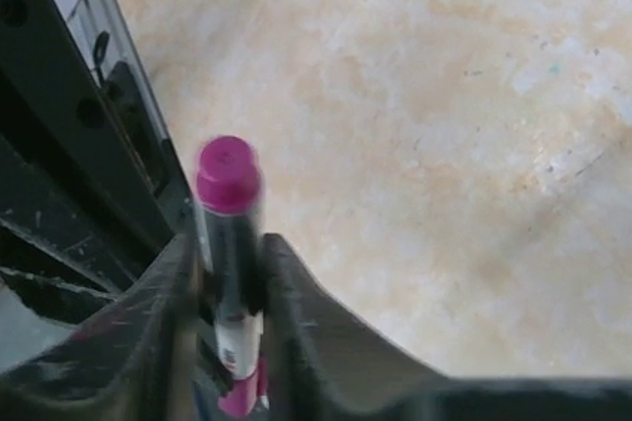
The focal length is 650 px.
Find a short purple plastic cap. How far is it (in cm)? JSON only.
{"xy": [228, 177], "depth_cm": 9.4}
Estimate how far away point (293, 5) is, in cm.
50.6
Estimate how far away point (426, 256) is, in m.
0.35
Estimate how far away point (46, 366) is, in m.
0.07
